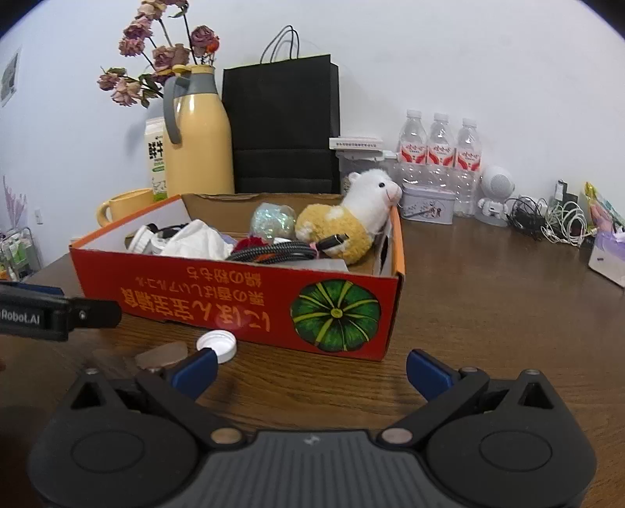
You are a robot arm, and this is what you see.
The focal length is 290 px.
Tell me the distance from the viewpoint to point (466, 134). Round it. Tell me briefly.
Maybe 51 cm.
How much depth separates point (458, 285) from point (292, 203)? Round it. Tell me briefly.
About 9 cm further away.
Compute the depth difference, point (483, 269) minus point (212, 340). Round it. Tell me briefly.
Just about 14 cm.
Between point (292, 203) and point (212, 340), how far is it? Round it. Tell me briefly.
Roughly 24 cm in a straight line.
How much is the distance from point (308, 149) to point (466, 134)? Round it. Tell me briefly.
Approximately 35 cm.
